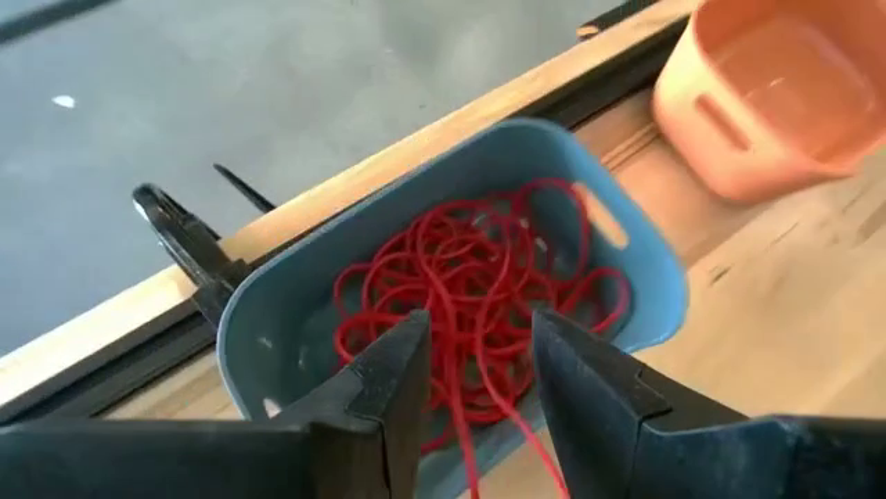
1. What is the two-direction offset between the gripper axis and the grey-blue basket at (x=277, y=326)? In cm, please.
7.6 cm left / 3.1 cm down
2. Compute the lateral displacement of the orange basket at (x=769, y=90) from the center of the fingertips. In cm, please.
18.0 cm right
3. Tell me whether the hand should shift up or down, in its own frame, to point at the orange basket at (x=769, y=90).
up
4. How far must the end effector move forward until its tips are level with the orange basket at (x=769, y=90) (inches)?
7.2 in
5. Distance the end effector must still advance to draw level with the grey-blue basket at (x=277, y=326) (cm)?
5.7 cm
